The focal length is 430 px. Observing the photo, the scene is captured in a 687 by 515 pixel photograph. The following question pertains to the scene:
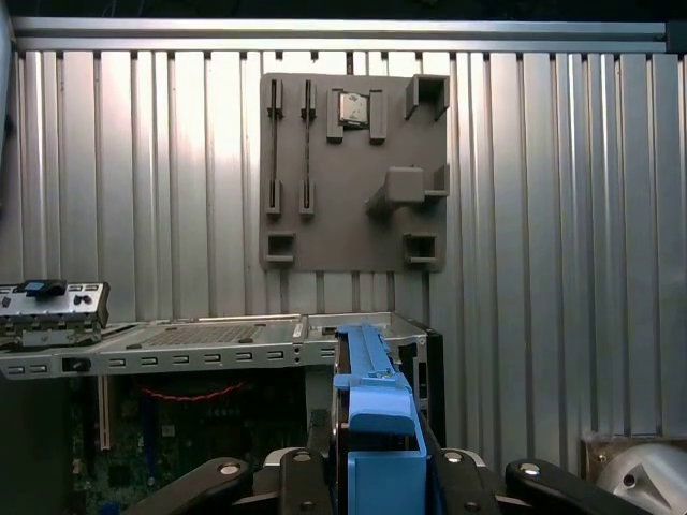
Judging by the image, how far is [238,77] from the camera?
0.471 metres

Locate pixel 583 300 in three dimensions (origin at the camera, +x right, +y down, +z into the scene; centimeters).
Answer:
(28.0, 4.4, 49.1)

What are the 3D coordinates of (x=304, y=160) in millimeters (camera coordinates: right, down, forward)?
(-43, -113, 466)

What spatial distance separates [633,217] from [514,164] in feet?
0.518

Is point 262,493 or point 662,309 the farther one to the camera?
point 662,309

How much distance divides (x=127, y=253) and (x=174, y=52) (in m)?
0.231

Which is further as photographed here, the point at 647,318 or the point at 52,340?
the point at 647,318

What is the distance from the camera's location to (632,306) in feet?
1.626

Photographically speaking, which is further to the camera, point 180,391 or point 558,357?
point 558,357

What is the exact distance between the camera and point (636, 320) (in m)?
0.496

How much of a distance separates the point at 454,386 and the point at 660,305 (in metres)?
0.267

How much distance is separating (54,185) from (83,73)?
0.416ft

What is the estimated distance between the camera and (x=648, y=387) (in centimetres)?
49.6

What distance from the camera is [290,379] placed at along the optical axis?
45.1cm

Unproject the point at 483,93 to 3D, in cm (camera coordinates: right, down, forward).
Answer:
(16.2, -19.6, 48.9)

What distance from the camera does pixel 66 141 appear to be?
1.505 feet

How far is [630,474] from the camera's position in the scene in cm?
45.9

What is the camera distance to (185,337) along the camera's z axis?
34.0 cm

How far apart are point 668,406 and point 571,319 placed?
159 millimetres

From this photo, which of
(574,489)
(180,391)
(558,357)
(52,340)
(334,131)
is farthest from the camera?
(558,357)

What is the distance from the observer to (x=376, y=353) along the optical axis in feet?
0.555

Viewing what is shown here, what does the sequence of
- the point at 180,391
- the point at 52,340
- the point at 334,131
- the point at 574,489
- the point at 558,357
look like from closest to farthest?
1. the point at 574,489
2. the point at 180,391
3. the point at 52,340
4. the point at 334,131
5. the point at 558,357

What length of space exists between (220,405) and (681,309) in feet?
1.783
